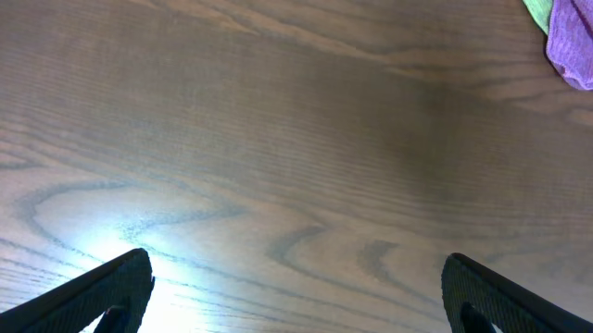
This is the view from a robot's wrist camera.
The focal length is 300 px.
Along the approach direction, how far is the cloth seen at (569, 49) past the fingertips?
A. 29.2 centimeters
B. 16.8 centimeters
A

how far left-right is the cloth seen at (569, 49) relative to the hand
A. 31.0 centimeters right
B. 31.0 centimeters left
A

In the wrist camera, up or down from the end effector centerline, how far is the cloth seen at (569, 49)?
A. 5.0 centimeters up
B. 5.0 centimeters down
A

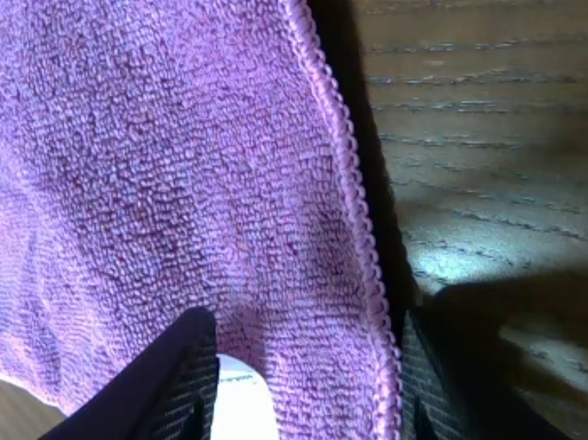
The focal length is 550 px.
Along the approach direction, how far is the small white tag past the fingertips?
1.3 centimeters.

how far left-right is the cloth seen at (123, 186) relative to the hand
A. 4.1 centimeters right
B. 4.1 centimeters left
B

In the wrist camera, up or down from the end effector centerline, how far is the small white tag?
A. 3.4 centimeters down
B. 3.4 centimeters up
A

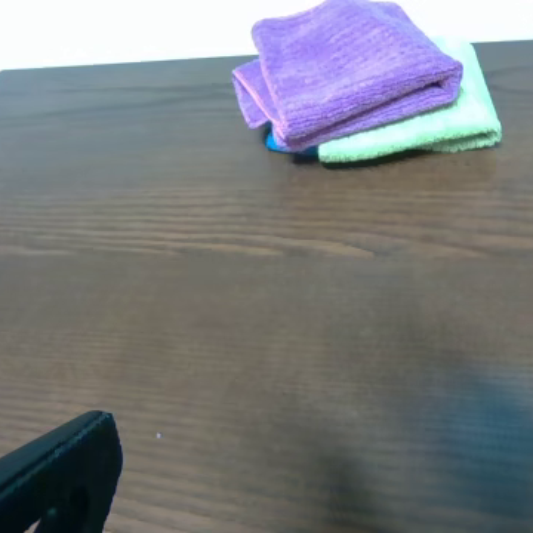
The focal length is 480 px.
Along the approach direction, how far is the cloth seen at (348, 73) past the fingertips?
A. 31.9 centimeters
B. 19.7 centimeters
C. 12.1 centimeters
A

how far left-right is the cloth seen at (348, 73) relative to the hand
1.1 centimeters right.

In the wrist camera, up or down from the end effector centerline, how far is the cloth seen at (348, 73)?
A. 4.4 centimeters down
B. 4.4 centimeters up
B

